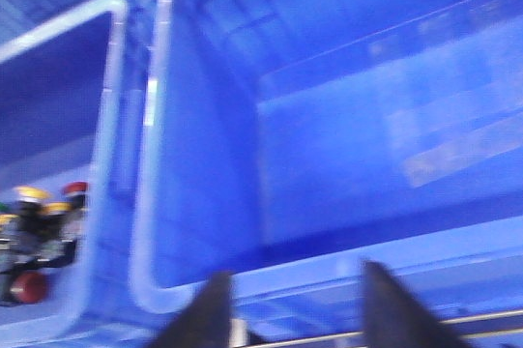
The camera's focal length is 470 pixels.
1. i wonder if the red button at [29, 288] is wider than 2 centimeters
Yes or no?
Yes
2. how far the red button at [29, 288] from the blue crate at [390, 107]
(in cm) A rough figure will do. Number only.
46
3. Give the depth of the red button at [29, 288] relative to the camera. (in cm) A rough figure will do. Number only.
56
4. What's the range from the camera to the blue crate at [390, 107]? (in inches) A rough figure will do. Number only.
19
